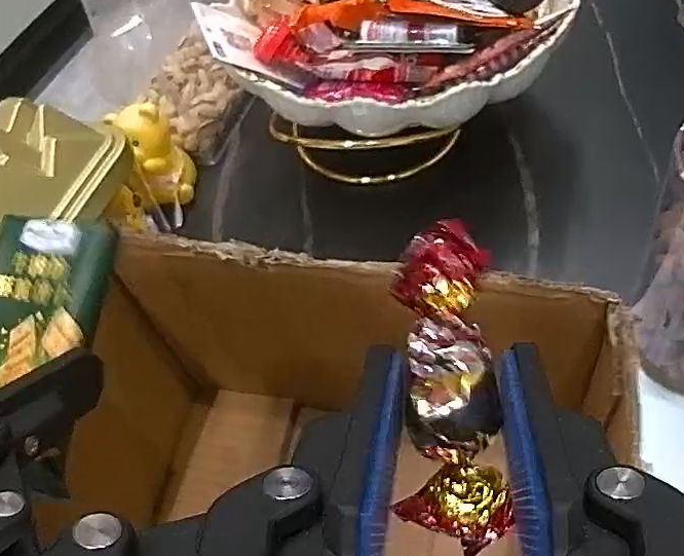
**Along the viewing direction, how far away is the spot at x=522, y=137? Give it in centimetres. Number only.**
48.8

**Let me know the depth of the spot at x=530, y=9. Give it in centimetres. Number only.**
40.0

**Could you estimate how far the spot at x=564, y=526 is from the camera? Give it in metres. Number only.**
0.072

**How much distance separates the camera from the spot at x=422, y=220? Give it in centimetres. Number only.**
45.6

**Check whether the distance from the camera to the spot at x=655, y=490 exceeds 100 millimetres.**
nope

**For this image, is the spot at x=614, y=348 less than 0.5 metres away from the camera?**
yep

